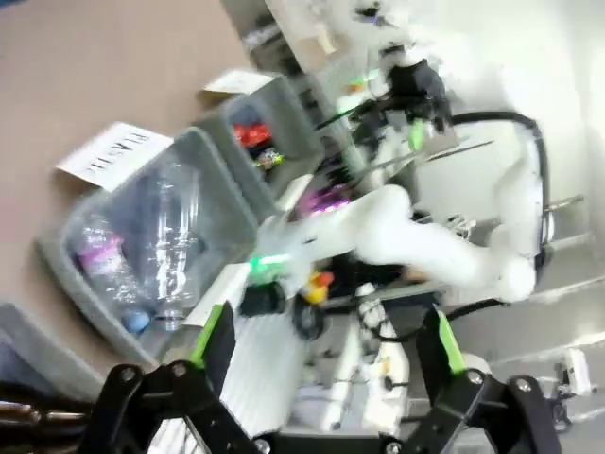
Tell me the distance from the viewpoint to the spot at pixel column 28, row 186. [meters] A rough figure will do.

0.33 m from the camera.

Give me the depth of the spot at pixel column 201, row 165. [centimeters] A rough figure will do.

It's roughly 52 cm from the lens.

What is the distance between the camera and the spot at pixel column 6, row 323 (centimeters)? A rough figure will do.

About 24 cm from the camera.

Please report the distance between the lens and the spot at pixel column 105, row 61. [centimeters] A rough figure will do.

Somewhere near 42 cm.

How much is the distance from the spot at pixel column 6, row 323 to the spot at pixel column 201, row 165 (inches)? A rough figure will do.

It's about 14 in.

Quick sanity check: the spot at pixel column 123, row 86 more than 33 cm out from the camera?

yes

